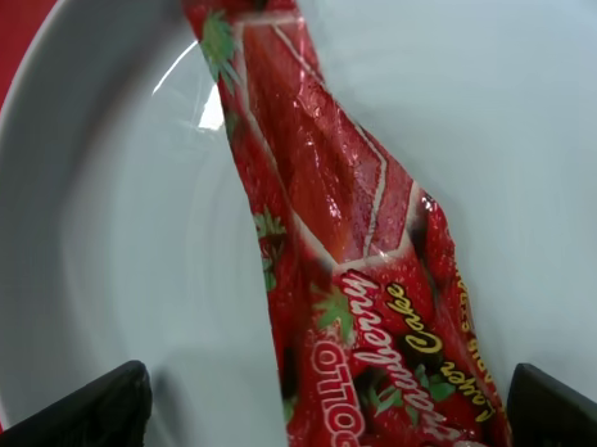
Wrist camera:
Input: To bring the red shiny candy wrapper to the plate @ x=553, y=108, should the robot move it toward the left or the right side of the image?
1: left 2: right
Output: 2
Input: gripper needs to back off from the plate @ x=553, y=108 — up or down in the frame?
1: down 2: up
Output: 1
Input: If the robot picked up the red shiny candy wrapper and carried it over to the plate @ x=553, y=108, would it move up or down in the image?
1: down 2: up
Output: 2
